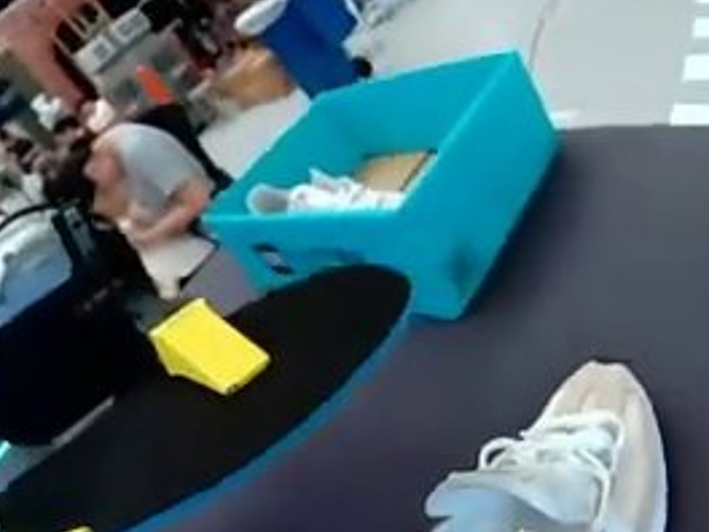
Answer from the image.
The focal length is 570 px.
Input: what depth is pixel (307, 474) at
Measure in centimeters. Number only.
Output: 51.3
Input: Quick sanity check: pixel (218, 49) more than 1100 cm out from the camera? True or false?
Output: false
Input: Tell me the distance between the camera and pixel (388, 455). Measure in centimeters. Number only.
Output: 48.2
Input: How far is pixel (218, 49) away from pixel (479, 307), in centimeters? Number only.
Output: 600.1
Input: In this picture, how far from the camera is pixel (189, 313), in centimeters? Number only.
Output: 20.7
